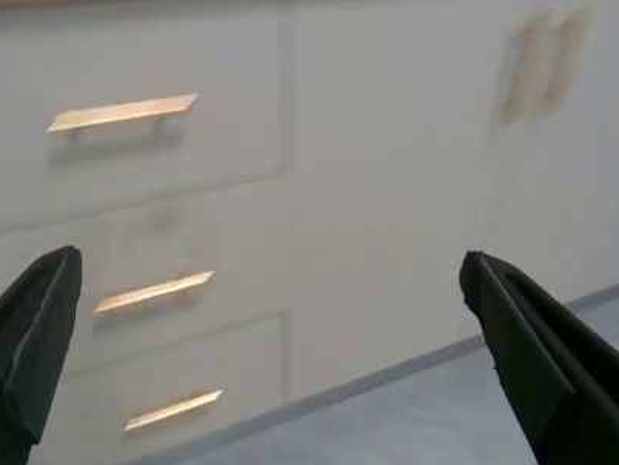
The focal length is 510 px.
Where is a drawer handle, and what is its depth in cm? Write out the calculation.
Location: (163, 107)
Endpoints: (53, 123), (193, 102)
Apparent size = sqrt((193 - 53)^2 + (123 - 102)^2) = 142 px
Actual size ≈ 15.3 cm
Distance = focal length * actual size / apparent size = 510 * 15.3 / 142 = 55.0 cm
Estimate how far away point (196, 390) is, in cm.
79.3
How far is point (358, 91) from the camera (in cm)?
65.0
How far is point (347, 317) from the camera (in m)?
0.859
